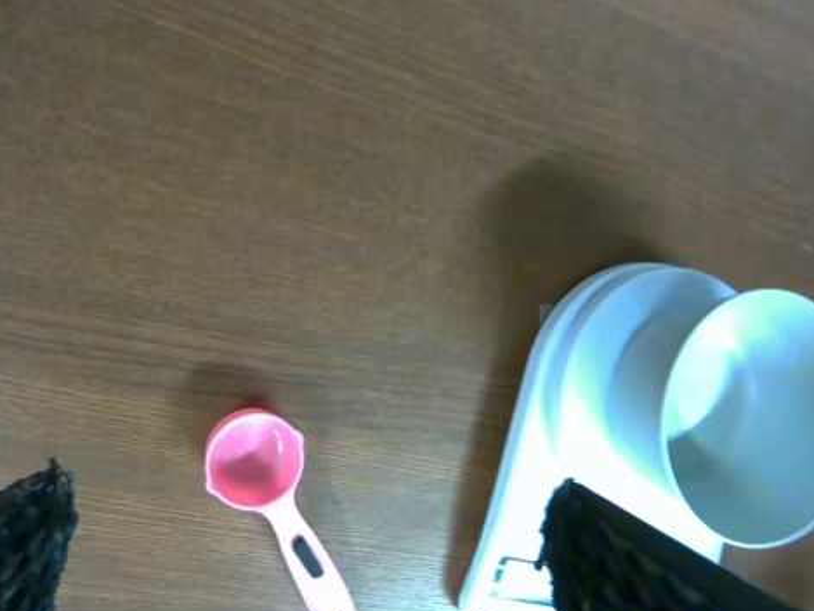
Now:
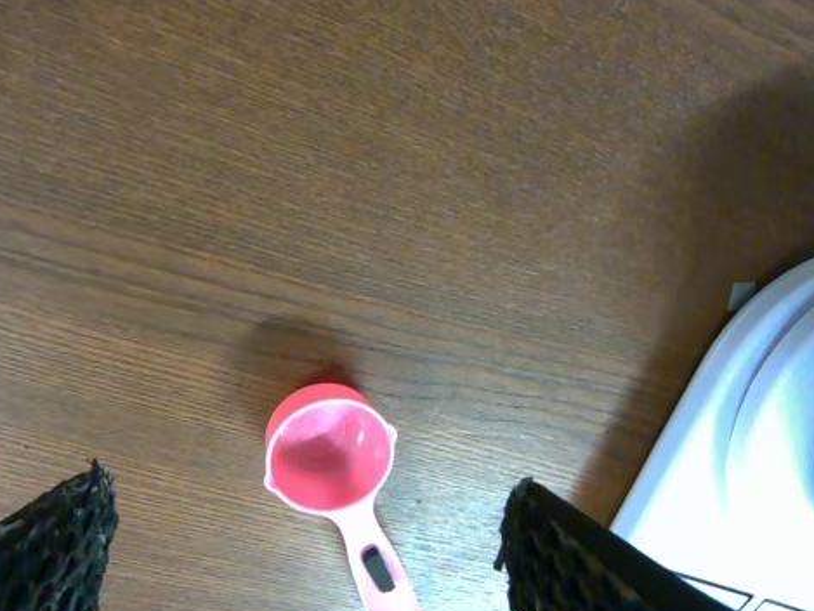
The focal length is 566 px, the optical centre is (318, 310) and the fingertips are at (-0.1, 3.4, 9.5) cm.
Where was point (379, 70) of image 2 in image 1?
[258, 185]
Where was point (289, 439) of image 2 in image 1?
[225, 457]
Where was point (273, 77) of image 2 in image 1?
[185, 197]
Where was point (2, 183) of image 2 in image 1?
out of view
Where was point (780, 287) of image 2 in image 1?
[563, 304]
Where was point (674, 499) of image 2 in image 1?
[525, 472]
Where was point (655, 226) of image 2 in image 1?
[472, 271]
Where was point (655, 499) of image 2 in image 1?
[515, 477]
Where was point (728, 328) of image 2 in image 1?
[537, 338]
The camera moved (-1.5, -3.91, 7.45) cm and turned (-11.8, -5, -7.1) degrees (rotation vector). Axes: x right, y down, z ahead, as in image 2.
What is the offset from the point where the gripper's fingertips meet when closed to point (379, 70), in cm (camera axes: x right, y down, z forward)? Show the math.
In image 1: (258, 185)
Lens distortion: small
Corrected for the turn = (258, 185) rotated by (11.8, 5, 7.1) degrees = (330, 52)
Parallax in x = 330 - 379 = -49 px
Pixels from centre = 330 - 318 = 12 px
Depth = (focal length * move right - pixels from centre * move ahead) / parallax = (566 * (-1.5) - 12 * 7.45) / (-49) = (-849 - 89.4) / (-49) = -938.4 / (-49) = 19.2 cm
Right of the camera = (x - centre x) * depth / focal length = (379 - 318) * 19.2 / 566 = 2.1 cm
Down from the camera = (y - centre y) * depth / focal length = (70 - 310) * 19.2 / 566 = -8.1 cm
Offset = (right, down, depth) - fingertips = (2.1, -8.1, 19.2) - (-0.1, 3.4, 9.5) = (2.2, -11.5, 9.7) cm
Would the fingertips close on that exact spot? no
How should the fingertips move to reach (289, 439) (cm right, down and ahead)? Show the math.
In image 1: (225, 457)
Lens distortion: small
Corrected for the turn = (225, 457) rotated by (11.8, 5, 7.1) degrees = (267, 328)
Parallax in y = 328 - 439 = -111 px
Pixels from centre = 328 - 310 = 18 px
Depth = (focal length * move down - pixels from centre * move ahead) / parallax = (566 * (-3.91) - 18 * 7.45) / (-111) = (-2213.06 - 134.1) / (-111) = -2347.16 / (-111) = 21.1 cm
Right of the camera = (x - centre x) * depth / focal length = (289 - 318) * 21.1 / 566 = -1.1 cm
Down from the camera = (y - centre y) * depth / focal length = (439 - 310) * 21.1 / 566 = 4.8 cm
Offset = (right, down, depth) - fingertips = (-1.1, 4.8, 21.1) - (-0.1, 3.4, 9.5) = (-1.0, 1.4, 11.6) cm
Would the fingertips close on that exact spot? no
